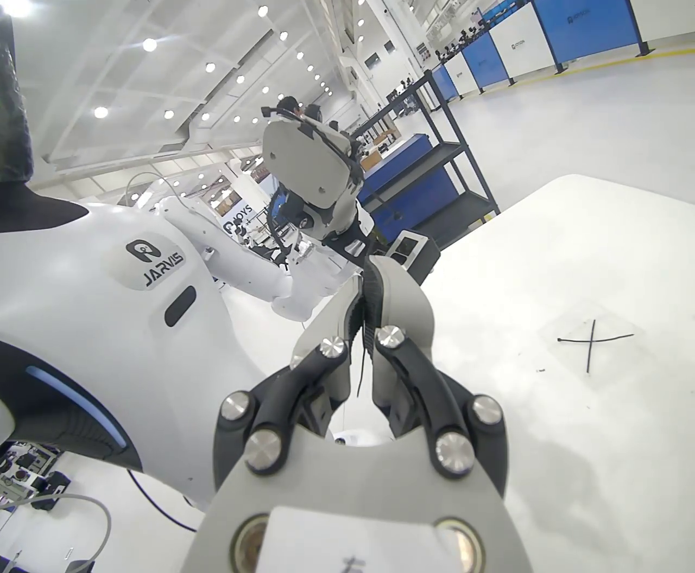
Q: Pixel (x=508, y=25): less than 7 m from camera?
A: yes
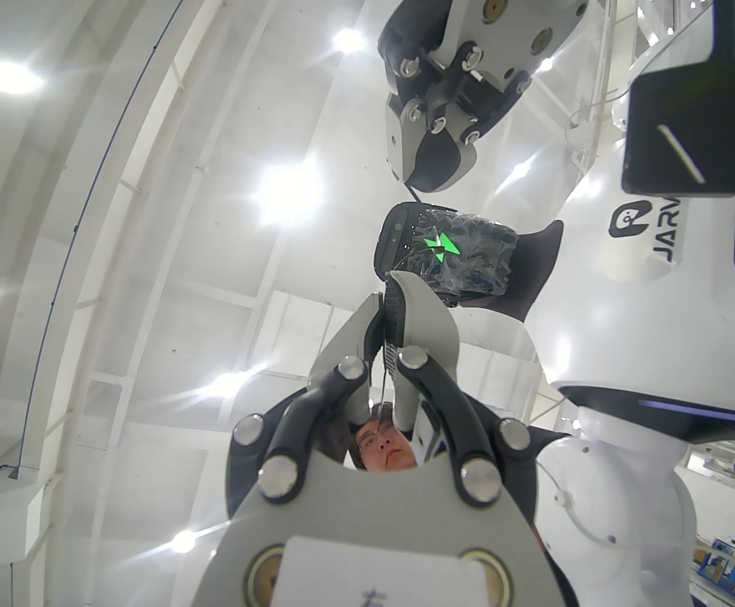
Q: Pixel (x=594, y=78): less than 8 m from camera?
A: yes
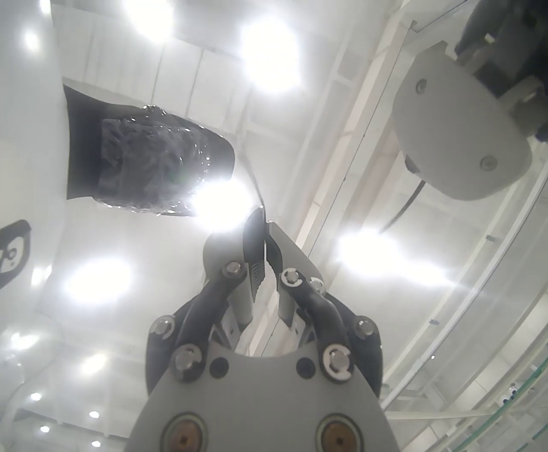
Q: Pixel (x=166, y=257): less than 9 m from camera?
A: yes
